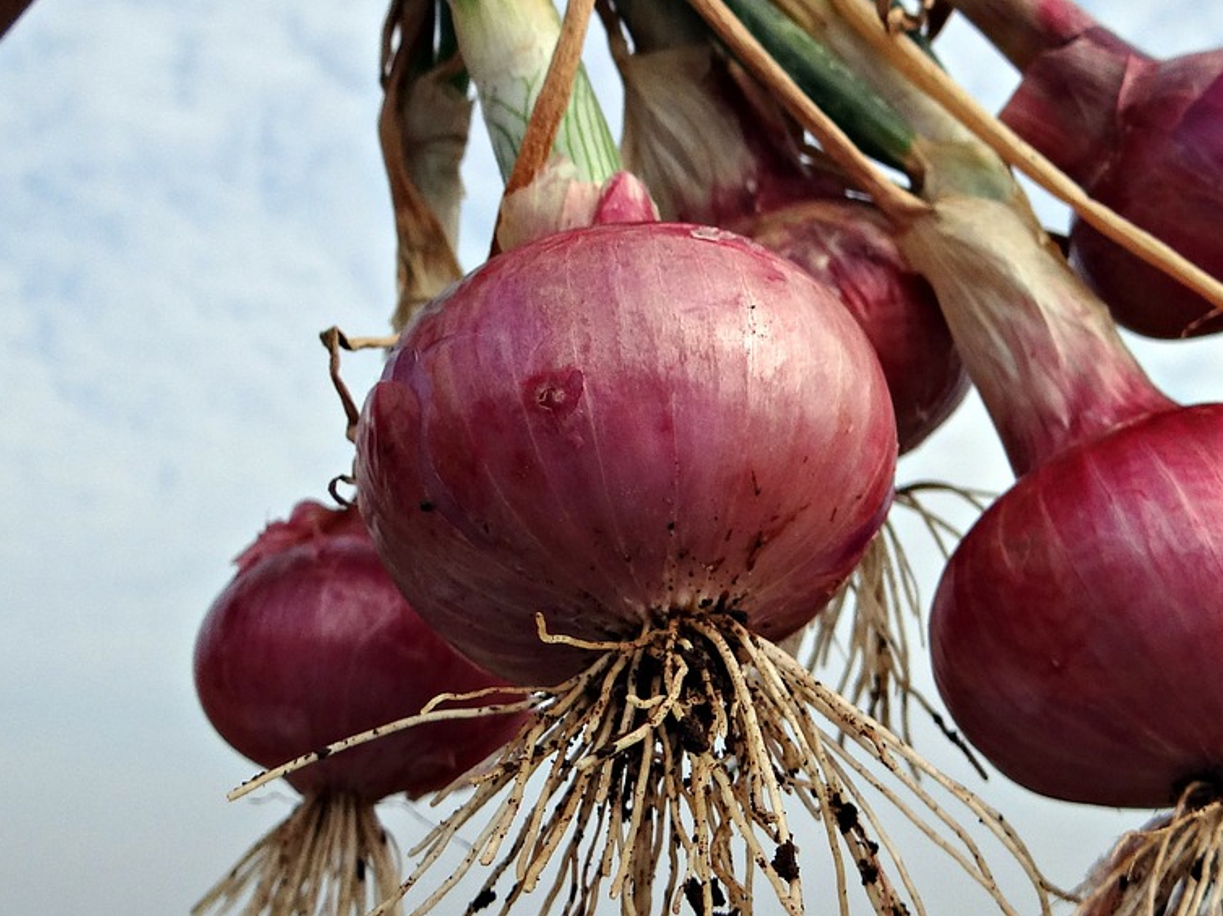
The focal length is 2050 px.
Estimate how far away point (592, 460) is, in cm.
25.1
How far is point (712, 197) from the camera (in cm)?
36.4
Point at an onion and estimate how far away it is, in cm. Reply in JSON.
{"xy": [624, 444], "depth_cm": 25.1}
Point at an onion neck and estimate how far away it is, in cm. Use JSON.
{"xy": [1025, 330], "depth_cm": 33.2}
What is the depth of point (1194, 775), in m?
0.303
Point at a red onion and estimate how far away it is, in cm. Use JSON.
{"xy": [1145, 554], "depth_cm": 28.8}
